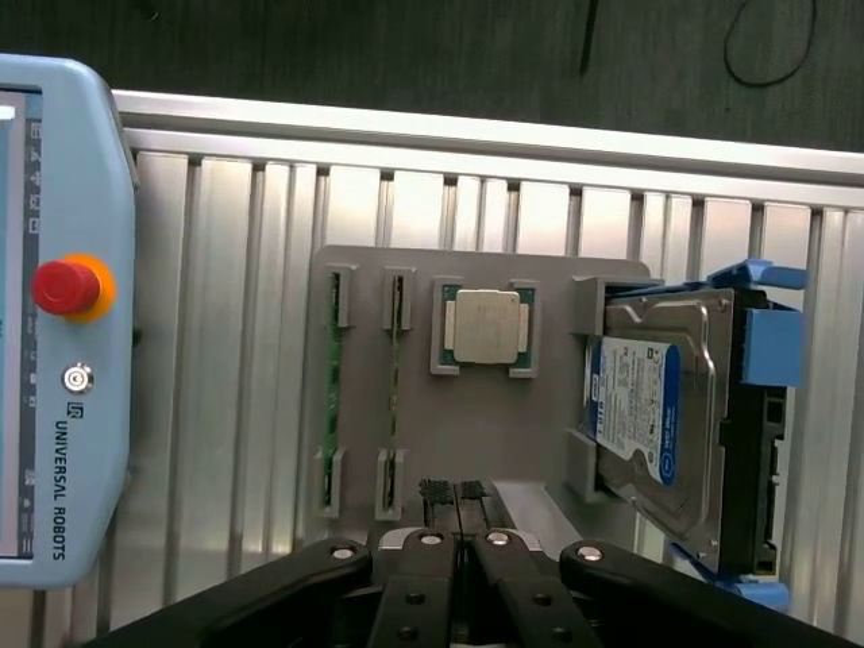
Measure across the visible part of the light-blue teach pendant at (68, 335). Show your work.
Real span: about 29.1 cm
Edge pixels: (68, 60), (68, 585)
Span in the image = 585 - 60 = 525 px
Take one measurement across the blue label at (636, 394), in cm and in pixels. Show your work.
Real span: about 5.7 cm
Edge pixels: (630, 459), (642, 341)
Span in the image = sqrt((642 - 630)^2 + (459 - 341)^2) = 119 px
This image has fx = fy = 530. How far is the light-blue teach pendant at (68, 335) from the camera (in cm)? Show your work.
Distance = focal length * real span / span in the image = 530 * 29.1 / 525 = 29.4 cm
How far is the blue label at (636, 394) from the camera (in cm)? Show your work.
Distance = focal length * real span / span in the image = 530 * 5.7 / 119 = 25.4 cm
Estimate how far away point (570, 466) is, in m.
0.325
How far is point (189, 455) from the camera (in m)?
0.332
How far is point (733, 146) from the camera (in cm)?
34.1
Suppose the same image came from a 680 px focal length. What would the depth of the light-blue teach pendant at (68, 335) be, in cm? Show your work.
Distance = focal length * real span / span in the image = 680 * 29.1 / 525 = 37.7 cm
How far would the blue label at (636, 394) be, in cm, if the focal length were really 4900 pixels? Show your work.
Distance = focal length * real span / span in the image = 4900 * 5.7 / 119 = 234.7 cm
